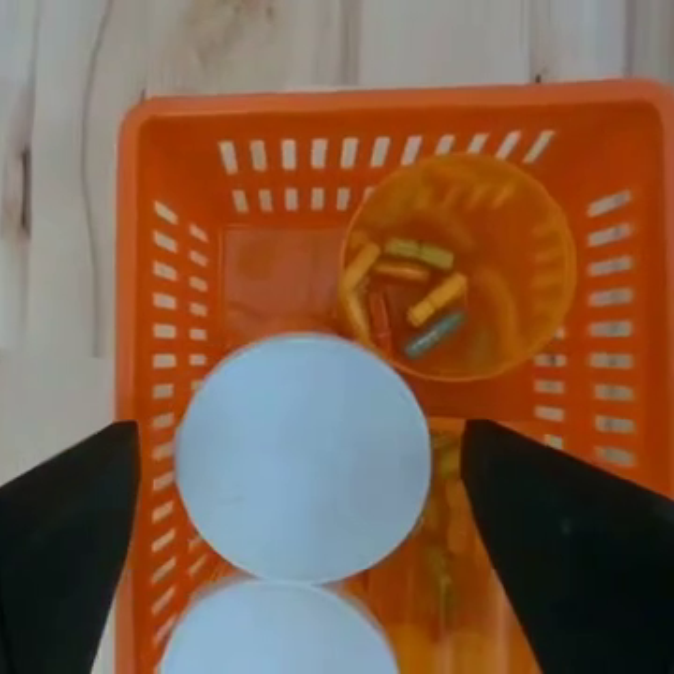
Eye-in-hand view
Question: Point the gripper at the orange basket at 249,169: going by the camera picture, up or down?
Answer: Up from the camera's view.

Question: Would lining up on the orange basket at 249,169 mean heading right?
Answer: No

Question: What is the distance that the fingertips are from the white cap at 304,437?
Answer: About 0.2 in straight-line.

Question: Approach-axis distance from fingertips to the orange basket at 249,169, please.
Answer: About 2.0 in along the axis.

